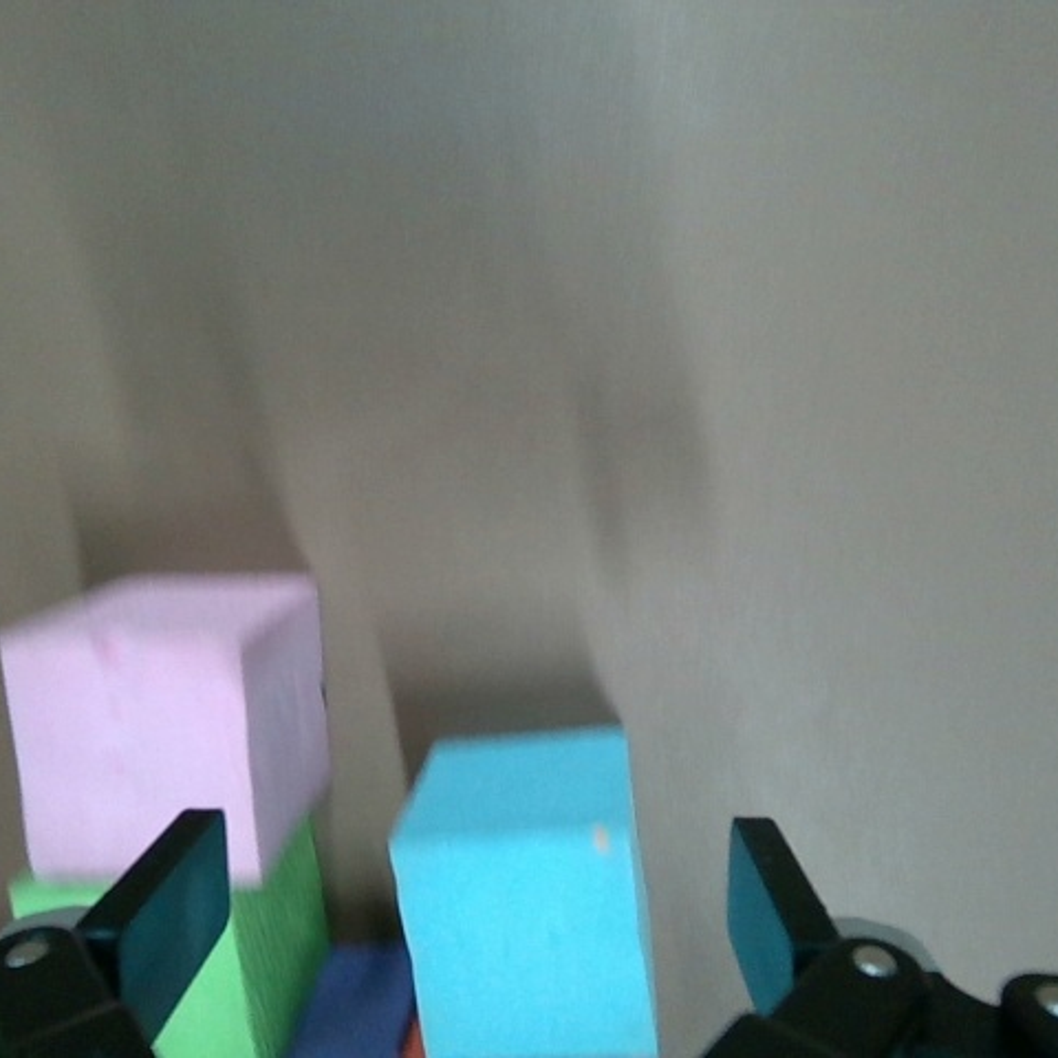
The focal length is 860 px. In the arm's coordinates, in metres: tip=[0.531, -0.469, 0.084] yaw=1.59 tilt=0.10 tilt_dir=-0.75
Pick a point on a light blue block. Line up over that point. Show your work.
Light blue block: pixel (514, 847)
Spot straight below the gripper: (520, 699)
Gap right in the image ≈ 0.004 m
Gap up in the image ≈ -0.015 m
Image right, in the arm's axes = (cos(yaw), sin(yaw)) = (cos(1.59), sin(1.59)) = (-0.019, 1.000)
Image up, in the arm's axes = (-sin(yaw), cos(yaw)) = (-1.000, -0.019)
Move = gap right × image right + gap up × image up = 0.004 × (-0.019, 1.000) + (-0.015) × (-1.000, -0.019) = (0.015, 0.004) m
New position = tip + move = (0.531, -0.469) + (0.015, 0.004) = (0.546, -0.465) m
Distance to move = √(0.015² + 0.004²) = 0.016 m
Already lined up (within 0.02 m)? 0.016 < 0.02, so yes
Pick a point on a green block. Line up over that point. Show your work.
Green block: pixel (241, 1008)
Spot straight below the gripper: (520, 699)
Gap right in the image ≈ -0.065 m
Gap up in the image ≈ -0.060 m
Image right, in the arm's axes = (cos(yaw), sin(yaw)) = (cos(1.59), sin(1.59)) = (-0.019, 1.000)
Image up, in the arm's axes = (-sin(yaw), cos(yaw)) = (-1.000, -0.019)
Move = gap right × image right + gap up × image up = -0.065 × (-0.019, 1.000) + (-0.060) × (-1.000, -0.019) = (0.061, -0.064) m
New position = tip + move = (0.531, -0.469) + (0.061, -0.064) = (0.592, -0.533) m
Distance to move = √(0.061² + (-0.064)²) = 0.088 m
Already lined up (within 0.02 m)? 0.088 ≥ 0.02, so no
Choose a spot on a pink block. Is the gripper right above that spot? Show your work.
Pink block: pixel (162, 693)
Spot straight below the gripper: (520, 699)
Gap right in the image ≈ -0.078 m
Gap up in the image ≈ 0.021 m
Image right, in the arm's axes = (cos(yaw), sin(yaw)) = (cos(1.59), sin(1.59)) = (-0.019, 1.000)
Image up, in the arm's axes = (-sin(yaw), cos(yaw)) = (-1.000, -0.019)
Move = gap right × image right + gap up × image up = -0.078 × (-0.019, 1.000) + 0.021 × (-1.000, -0.019) = (-0.020, -0.078) m
New position = tip + move = (0.531, -0.469) + (-0.020, -0.078) = (0.511, -0.547) m
Distance to move = √((-0.020)² + (-0.078)²) = 0.081 m
Lined up (within 0.02 m)? 0.081 ≥ 0.02, so no
